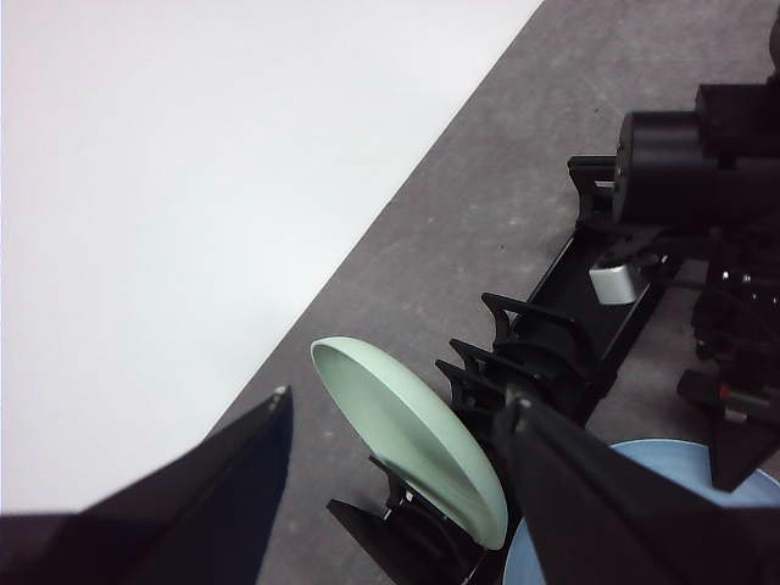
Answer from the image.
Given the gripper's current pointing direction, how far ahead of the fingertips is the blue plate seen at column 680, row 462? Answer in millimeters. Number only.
204
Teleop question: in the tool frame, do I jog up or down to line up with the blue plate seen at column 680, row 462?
down
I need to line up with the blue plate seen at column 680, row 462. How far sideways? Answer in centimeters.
19.4 to the right
